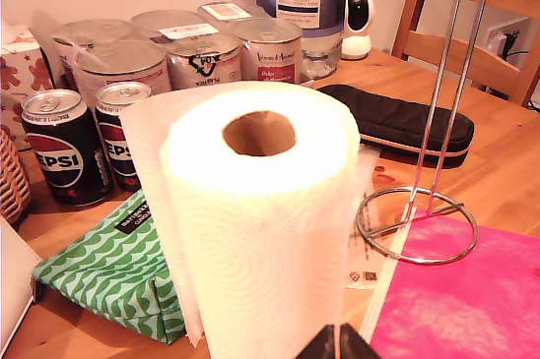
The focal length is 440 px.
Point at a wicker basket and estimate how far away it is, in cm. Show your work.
Location: (14, 179)
Edges: (15, 149), (15, 221)
Apparent size = 221 − 149 = 72 px
True size ≈ 7.3 cm
Depth = focal length × true size / apparent size = 440 × 7.3 / 72 = 44.6 cm
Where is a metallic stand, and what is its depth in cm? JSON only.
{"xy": [454, 207], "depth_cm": 53.0}
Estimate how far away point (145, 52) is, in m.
0.52
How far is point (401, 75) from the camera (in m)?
0.83
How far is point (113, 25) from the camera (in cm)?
58.1
